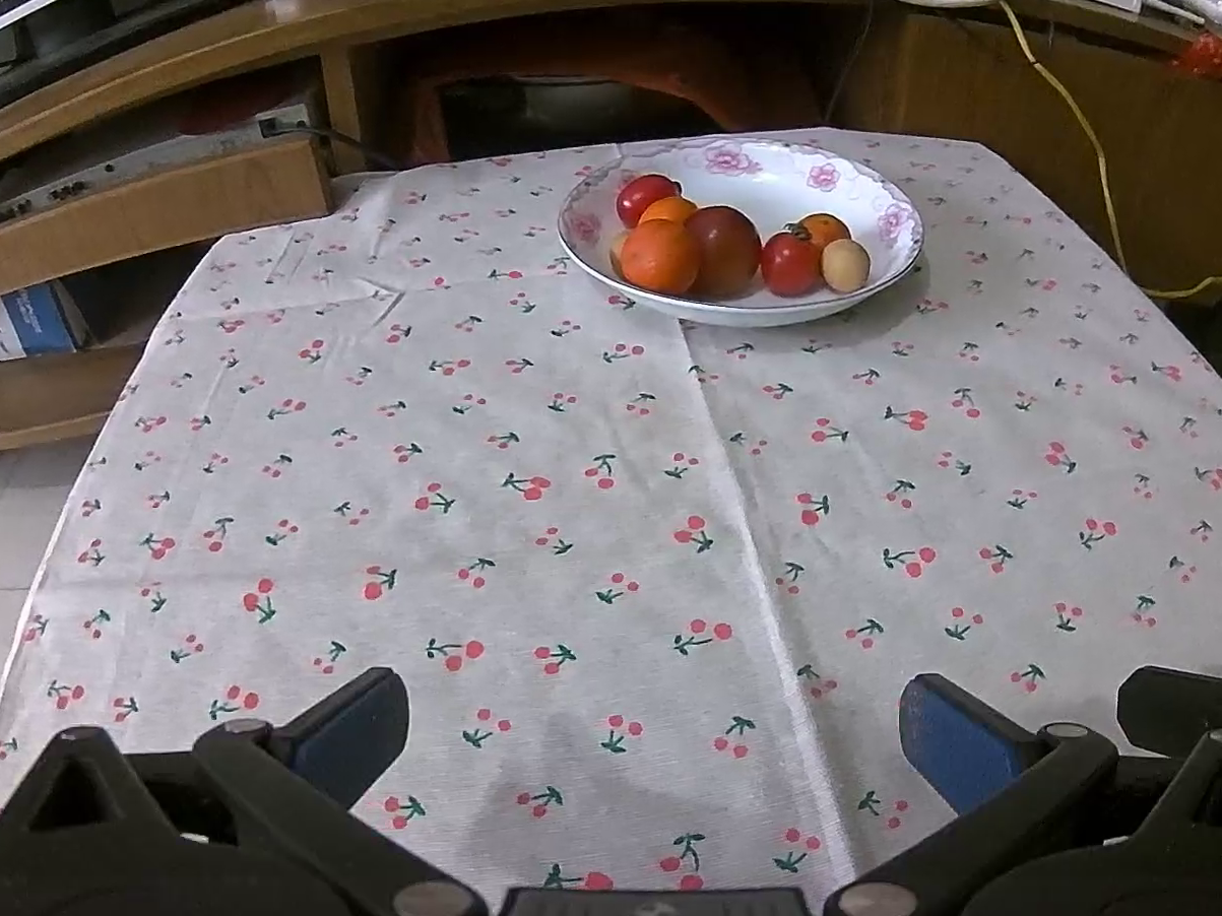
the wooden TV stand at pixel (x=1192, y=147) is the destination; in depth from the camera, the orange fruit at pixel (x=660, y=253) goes farther
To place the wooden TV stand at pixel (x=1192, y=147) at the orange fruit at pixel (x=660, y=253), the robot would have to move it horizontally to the left in the image.
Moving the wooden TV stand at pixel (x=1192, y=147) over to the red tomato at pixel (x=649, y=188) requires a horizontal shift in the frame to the left.
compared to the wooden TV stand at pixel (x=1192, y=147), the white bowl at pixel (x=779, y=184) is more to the left in this shot.
